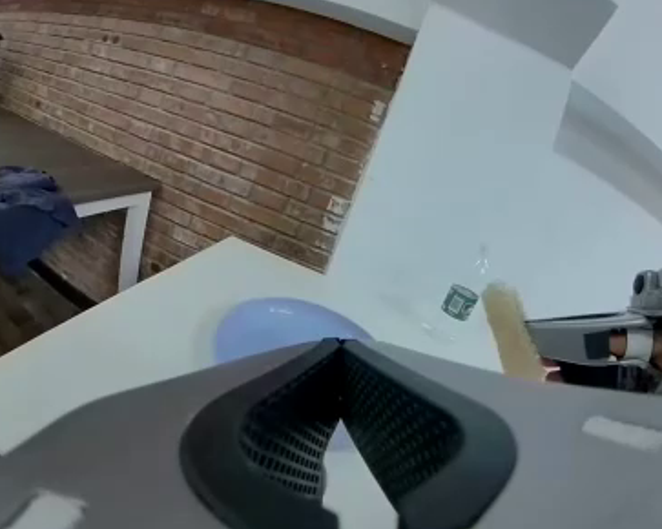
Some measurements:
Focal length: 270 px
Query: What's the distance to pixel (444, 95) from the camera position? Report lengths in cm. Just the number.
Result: 51.5
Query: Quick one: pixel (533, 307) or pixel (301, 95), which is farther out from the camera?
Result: pixel (533, 307)
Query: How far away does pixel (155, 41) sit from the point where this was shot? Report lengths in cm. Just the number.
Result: 67.9
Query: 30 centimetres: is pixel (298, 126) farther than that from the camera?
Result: Yes.
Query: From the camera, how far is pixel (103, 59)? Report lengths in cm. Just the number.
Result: 70.9
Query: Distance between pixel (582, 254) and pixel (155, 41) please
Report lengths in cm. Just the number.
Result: 168.9
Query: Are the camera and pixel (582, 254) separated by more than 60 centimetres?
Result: Yes.
